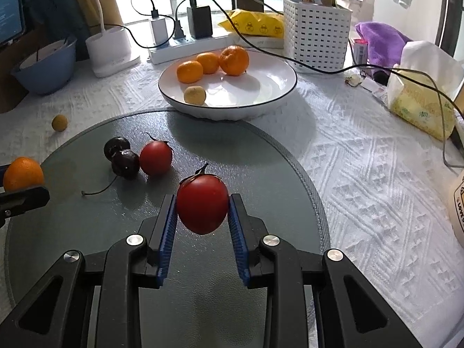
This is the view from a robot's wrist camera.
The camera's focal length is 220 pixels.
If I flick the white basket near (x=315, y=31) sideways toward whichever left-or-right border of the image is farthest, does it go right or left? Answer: Left.
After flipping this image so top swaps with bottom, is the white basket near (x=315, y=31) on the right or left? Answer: Right.
